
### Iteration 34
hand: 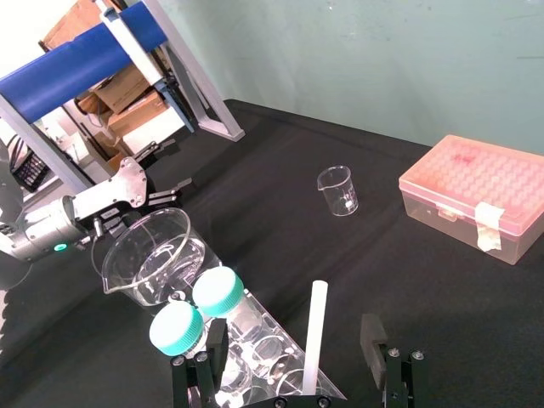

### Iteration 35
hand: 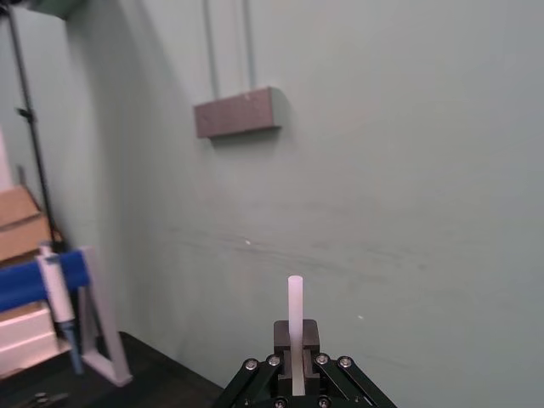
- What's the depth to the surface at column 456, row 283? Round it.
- About 23 in.
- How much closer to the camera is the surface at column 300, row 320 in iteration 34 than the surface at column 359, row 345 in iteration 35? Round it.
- 16 in.
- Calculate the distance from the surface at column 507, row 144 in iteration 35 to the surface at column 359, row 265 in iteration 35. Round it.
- About 14 in.
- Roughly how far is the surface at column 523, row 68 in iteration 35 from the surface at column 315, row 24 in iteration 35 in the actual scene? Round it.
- About 15 in.
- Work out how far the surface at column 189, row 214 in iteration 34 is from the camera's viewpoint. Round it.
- About 21 in.
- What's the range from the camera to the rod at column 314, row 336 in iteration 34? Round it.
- About 6 in.
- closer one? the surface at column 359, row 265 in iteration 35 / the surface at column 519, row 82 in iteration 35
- The surface at column 519, row 82 in iteration 35.
